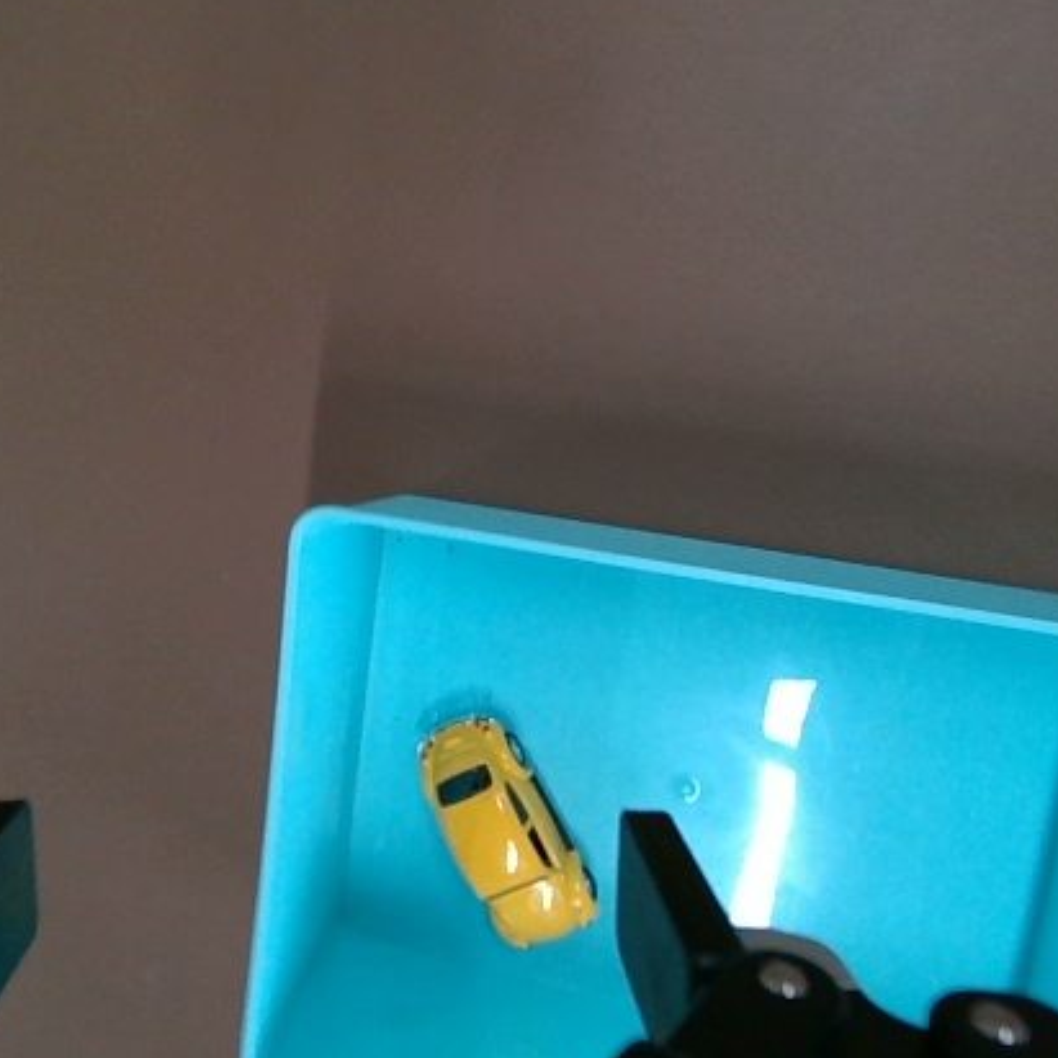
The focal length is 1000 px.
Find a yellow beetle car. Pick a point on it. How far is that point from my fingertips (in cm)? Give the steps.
Where the fingertips would meet: pixel (334, 830), depth ≈ 16.4 cm
Yellow beetle car: pixel (516, 855), depth ≈ 42.6 cm
Ahead = object depth - fingertip depth = 42.6 - 16.4 = 26.2 cm
Right of the fingertips ≈ 6.1 cm
Down from the fingertips ≈ 10.7 cm
Total distance = √(ahead² + right² + down²) = √(26.2² + 6.1² + 10.7²) = 29.0 cm
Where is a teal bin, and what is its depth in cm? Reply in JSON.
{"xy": [946, 778], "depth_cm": 41.2}
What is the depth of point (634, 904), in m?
0.136
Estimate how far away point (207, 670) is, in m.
0.492
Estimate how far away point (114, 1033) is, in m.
0.533
